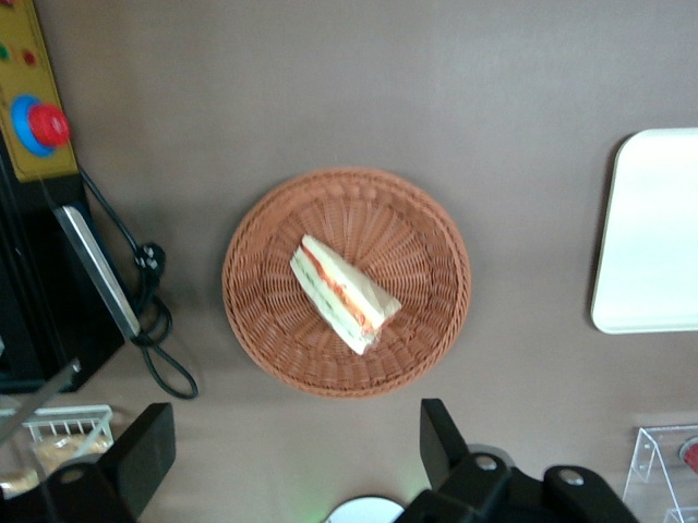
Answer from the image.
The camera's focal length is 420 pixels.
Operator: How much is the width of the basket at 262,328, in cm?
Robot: Width-wise, the basket at 262,328 comes in at 29.2 cm.
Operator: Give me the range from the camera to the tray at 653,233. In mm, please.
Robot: The distance between the lens and the tray at 653,233 is 535 mm.
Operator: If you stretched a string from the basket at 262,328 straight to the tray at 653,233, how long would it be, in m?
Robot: The vector from the basket at 262,328 to the tray at 653,233 has a length of 0.514 m.
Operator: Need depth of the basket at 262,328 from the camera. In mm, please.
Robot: In this image, the depth of the basket at 262,328 is roughly 542 mm.
